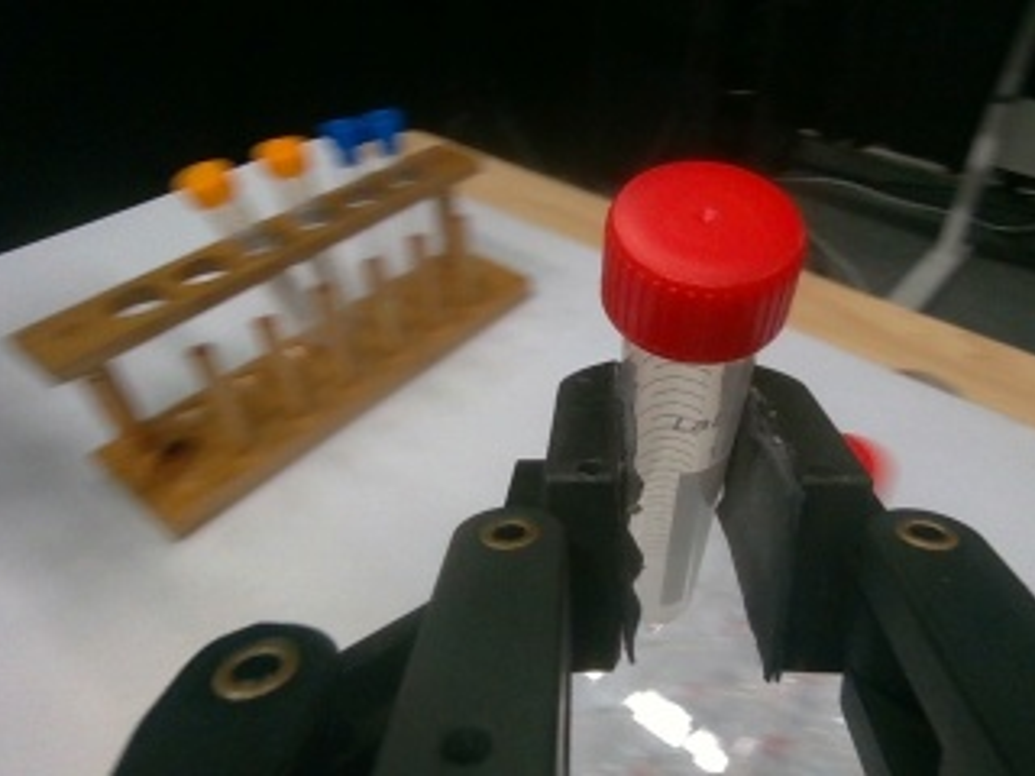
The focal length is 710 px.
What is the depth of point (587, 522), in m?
0.073
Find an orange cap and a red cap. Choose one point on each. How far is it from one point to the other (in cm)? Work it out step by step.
Orange cap: pixel (202, 182), depth ≈ 29.7 cm
Red cap: pixel (706, 221), depth ≈ 6.1 cm
Offset in the image plane ≈ 19.5 cm
Depth offset = 29.7 - 6.1 = 23.6 cm
Distance = sqrt(offset in the image plane^2 + depth offset^2) = sqrt(19.5^2 + 23.6^2) = 30.6 cm
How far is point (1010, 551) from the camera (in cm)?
31.0
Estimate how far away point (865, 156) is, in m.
2.077
